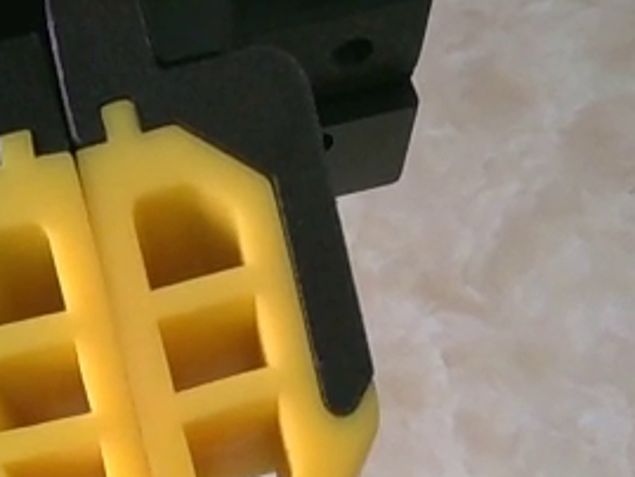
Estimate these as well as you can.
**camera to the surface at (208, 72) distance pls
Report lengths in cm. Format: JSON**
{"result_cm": 10.2}

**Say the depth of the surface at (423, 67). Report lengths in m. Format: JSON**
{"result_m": 0.599}

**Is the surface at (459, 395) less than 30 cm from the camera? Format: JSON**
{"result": false}

